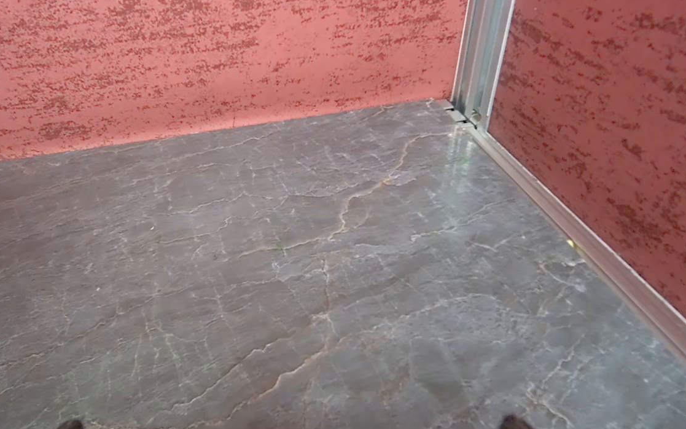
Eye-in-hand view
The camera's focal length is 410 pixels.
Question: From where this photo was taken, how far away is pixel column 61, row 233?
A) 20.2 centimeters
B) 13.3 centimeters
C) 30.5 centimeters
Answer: C

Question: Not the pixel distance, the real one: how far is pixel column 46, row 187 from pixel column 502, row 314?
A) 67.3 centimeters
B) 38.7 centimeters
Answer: B

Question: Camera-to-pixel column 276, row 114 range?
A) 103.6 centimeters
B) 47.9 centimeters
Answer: B

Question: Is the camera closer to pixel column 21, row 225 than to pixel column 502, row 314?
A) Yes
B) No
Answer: B

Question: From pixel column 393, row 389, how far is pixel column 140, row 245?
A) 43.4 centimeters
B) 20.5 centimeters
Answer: B

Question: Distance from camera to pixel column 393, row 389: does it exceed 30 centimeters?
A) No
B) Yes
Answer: A

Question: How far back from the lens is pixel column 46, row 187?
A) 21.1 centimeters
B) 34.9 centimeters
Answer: B

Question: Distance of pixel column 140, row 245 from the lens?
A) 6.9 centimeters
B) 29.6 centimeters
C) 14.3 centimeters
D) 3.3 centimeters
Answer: B

